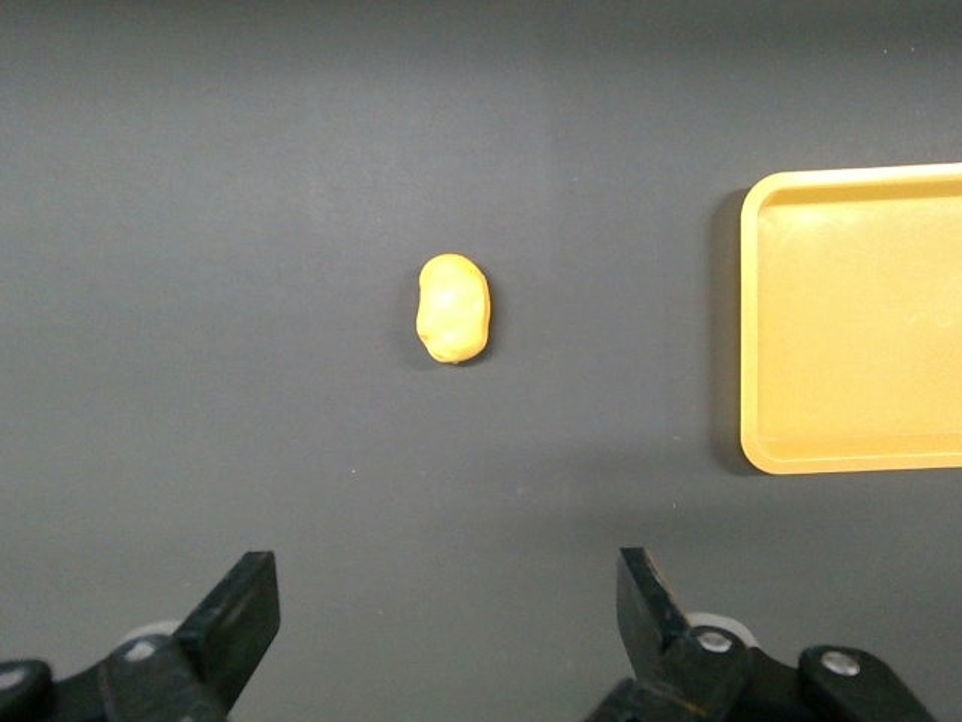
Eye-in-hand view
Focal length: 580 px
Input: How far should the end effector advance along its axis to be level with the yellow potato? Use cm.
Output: 33.9 cm
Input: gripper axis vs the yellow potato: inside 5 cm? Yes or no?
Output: no
